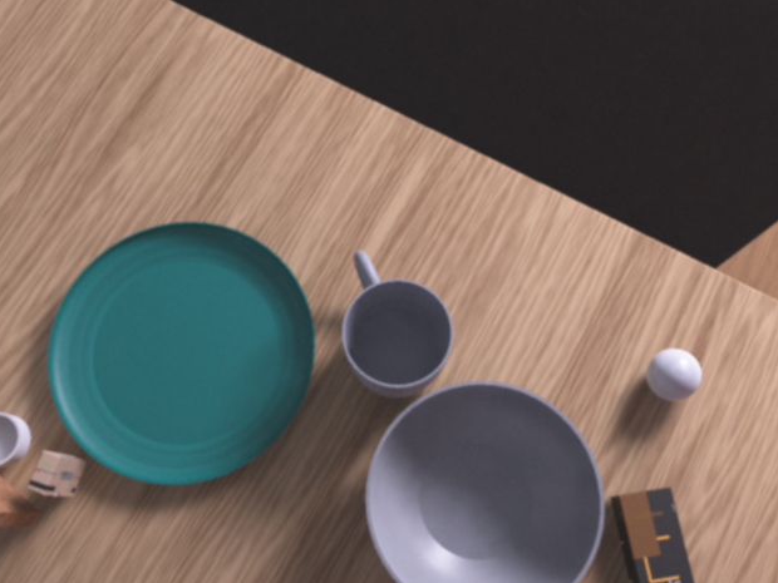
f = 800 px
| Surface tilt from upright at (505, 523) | 90 degrees |
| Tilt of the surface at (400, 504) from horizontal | 39 degrees |
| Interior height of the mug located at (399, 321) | 76 millimetres |
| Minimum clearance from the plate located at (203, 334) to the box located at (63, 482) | 8 millimetres |
